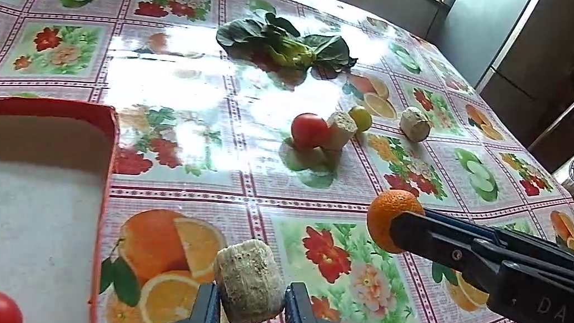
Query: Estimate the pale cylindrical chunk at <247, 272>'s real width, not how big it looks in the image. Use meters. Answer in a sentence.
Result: Measured across, the pale cylindrical chunk at <247, 272> comes to 0.022 m.
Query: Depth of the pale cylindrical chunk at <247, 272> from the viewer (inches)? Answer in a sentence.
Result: From where the picture was taken, the pale cylindrical chunk at <247, 272> is about 4.6 in away.
